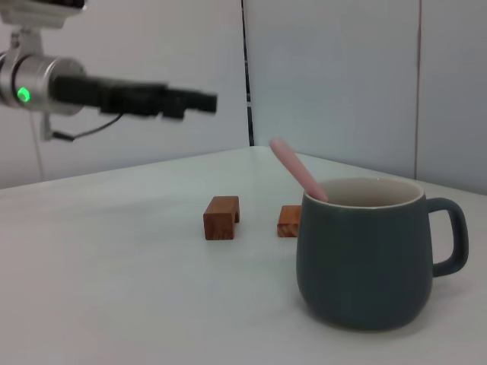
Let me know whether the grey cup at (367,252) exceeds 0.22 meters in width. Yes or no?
No.
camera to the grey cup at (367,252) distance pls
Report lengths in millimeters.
278
